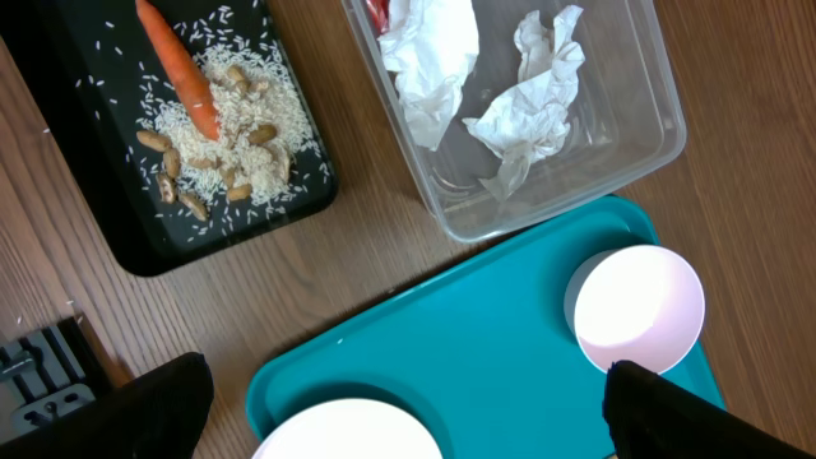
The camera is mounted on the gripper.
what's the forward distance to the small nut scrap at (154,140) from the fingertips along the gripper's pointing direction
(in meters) 0.269 m.
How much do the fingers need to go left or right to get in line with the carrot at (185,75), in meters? Left by 0.176 m.
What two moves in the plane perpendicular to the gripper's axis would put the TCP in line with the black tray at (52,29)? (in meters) Left by 0.286 m; up by 0.072 m.
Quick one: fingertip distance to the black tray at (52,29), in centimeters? 41.7 cm.
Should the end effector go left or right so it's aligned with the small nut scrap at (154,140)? Left.
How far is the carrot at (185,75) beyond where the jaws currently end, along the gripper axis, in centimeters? 27.0 cm.
